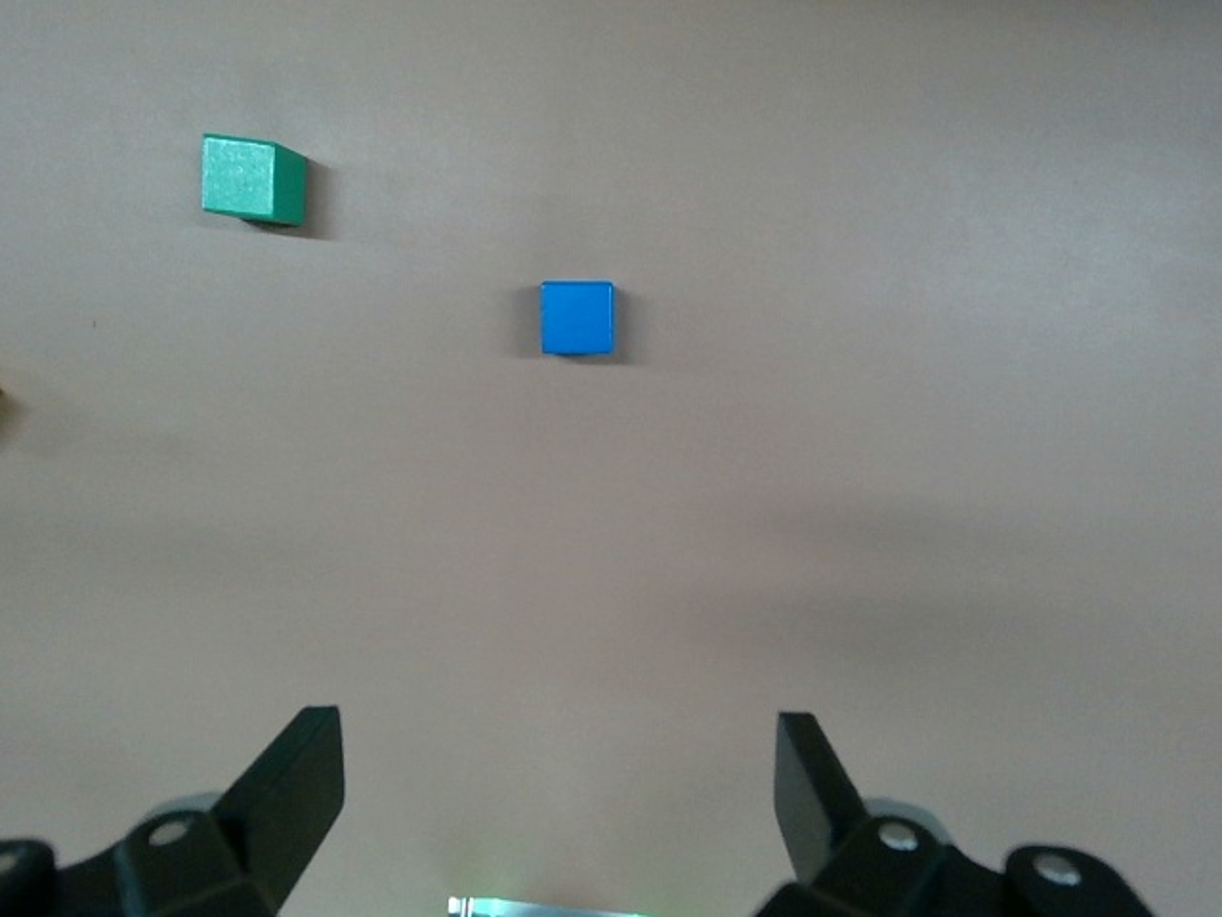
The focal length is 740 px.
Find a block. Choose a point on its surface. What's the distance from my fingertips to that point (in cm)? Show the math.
Where the fingertips would meet: at (567, 730), depth ~ 16.4 cm
Block: at (252, 176), depth ~ 48.7 cm
Ahead = object depth - fingertip depth = 48.7 - 16.4 = 32.3 cm
Right of the fingertips ~ -23.0 cm
Down from the fingertips ~ -24.9 cm
Straight-line distance = sqrt(ahead**2 + right**2 + down**2) = sqrt(32.3**2 + (-23.0)**2 + (-24.9)**2) = 46.8 cm
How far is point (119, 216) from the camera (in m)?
0.54
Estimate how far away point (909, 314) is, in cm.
56.2
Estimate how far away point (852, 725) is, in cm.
63.2
